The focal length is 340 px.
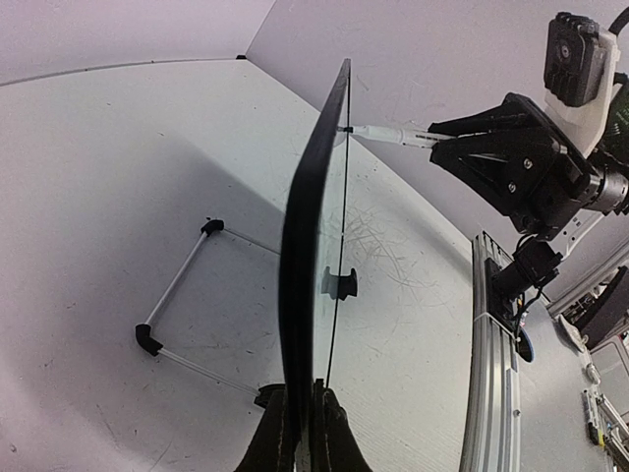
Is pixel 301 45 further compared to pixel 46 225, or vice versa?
pixel 301 45

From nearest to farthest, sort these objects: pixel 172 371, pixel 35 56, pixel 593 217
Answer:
pixel 172 371 → pixel 35 56 → pixel 593 217

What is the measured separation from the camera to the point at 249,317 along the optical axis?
11.21 inches

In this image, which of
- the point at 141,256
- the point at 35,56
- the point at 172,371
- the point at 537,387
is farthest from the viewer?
the point at 537,387

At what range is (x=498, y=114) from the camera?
0.192 meters

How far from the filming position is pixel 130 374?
0.196 meters

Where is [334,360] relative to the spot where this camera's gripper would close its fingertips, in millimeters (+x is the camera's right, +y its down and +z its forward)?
(27, 72, 208)

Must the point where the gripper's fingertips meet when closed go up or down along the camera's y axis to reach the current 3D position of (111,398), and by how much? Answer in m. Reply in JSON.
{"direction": "down", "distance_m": 0.060}

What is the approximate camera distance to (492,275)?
59.7 centimetres

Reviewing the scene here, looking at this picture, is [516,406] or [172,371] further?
[516,406]

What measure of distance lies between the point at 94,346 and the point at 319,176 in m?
0.219

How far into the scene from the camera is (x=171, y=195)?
0.332m

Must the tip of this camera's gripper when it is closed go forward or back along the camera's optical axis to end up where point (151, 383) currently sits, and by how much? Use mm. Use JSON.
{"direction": "forward", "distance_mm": 107}

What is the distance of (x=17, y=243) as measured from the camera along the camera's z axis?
20.0cm

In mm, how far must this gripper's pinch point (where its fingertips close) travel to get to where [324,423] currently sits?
23

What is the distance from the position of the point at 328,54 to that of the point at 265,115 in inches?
10.92

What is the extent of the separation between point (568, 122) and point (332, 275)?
287mm

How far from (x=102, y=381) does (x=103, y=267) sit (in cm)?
9.4

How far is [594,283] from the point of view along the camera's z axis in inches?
25.34

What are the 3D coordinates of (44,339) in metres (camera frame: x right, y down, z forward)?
(-0.180, 0.075, 0.173)

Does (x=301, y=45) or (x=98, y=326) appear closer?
(x=98, y=326)

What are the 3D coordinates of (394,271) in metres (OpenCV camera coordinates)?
(0.124, 0.059, 0.457)

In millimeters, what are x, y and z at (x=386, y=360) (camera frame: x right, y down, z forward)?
(87, 140, 335)

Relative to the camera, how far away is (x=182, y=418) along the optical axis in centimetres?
19.5

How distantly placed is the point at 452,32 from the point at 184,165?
61.3 cm

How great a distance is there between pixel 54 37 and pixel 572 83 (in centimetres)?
58.6

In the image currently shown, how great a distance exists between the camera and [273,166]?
1.559 feet
